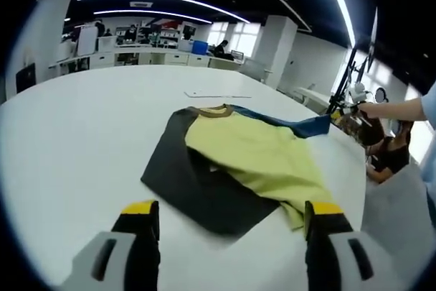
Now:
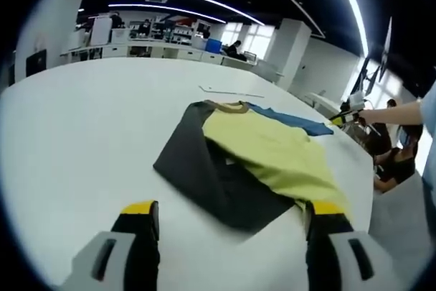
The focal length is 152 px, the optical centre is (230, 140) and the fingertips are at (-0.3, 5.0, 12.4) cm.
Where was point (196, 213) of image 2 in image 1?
[181, 220]
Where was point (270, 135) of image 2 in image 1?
[254, 137]
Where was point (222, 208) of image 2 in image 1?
[204, 214]
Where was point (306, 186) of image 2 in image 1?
[291, 187]
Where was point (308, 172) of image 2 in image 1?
[293, 173]
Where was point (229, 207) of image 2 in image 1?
[211, 213]
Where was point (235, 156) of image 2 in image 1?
[217, 164]
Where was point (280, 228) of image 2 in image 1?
[266, 230]
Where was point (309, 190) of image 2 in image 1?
[295, 191]
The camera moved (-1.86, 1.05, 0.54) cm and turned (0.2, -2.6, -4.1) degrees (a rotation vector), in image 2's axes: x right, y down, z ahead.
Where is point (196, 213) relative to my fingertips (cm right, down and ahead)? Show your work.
Same point in image 1: (181, 220)
Lens distortion: too large to triangulate
Depth by eye ≈ 14.7 cm
Right of the camera ≈ -3.6 cm
Down from the camera ≈ 7.8 cm
Offset = (right, down, depth) - fingertips = (-3.6, 7.8, 14.7) - (-0.3, 5.0, 12.4) = (-3.3, 2.8, 2.3) cm
If I closed now, would that point be between the fingertips? no
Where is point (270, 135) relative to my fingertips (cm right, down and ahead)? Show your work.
Same point in image 1: (254, 137)
Lens distortion: small
Without the rotation = (254, 137) rotated by (-0.2, 2.6, 4.1) degrees = (261, 139)
Shift in x = 261 - 270 = -9 px, too small to triangulate
Depth by eye ≈ 33.4 cm
Right of the camera ≈ 9.1 cm
Down from the camera ≈ -1.1 cm
Offset = (right, down, depth) - fingertips = (9.1, -1.1, 33.4) - (-0.3, 5.0, 12.4) = (9.4, -6.1, 21.0) cm
If I closed now, would that point be between the fingertips? no
